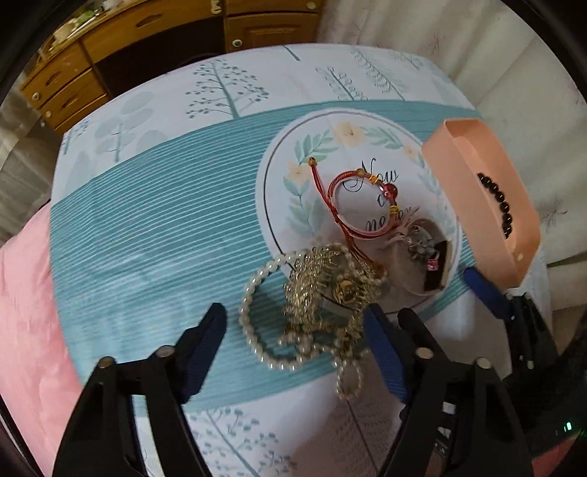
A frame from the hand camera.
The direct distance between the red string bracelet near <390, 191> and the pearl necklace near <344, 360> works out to 14.0 cm.
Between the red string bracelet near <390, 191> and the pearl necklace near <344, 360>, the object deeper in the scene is the red string bracelet.
